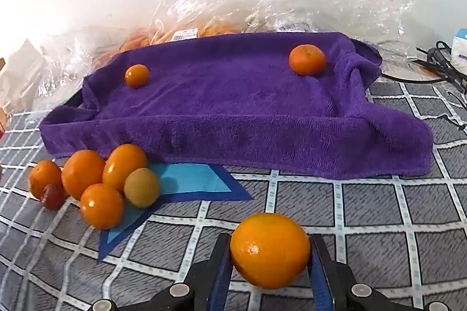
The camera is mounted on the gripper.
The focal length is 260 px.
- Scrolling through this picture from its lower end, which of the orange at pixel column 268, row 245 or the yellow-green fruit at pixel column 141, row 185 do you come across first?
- the orange
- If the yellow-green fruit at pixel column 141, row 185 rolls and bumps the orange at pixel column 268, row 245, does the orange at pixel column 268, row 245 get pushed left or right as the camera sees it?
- right
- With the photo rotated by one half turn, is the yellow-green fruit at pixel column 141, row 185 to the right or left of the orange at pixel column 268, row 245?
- right
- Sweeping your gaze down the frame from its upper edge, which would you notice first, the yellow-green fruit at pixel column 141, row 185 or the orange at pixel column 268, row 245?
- the yellow-green fruit
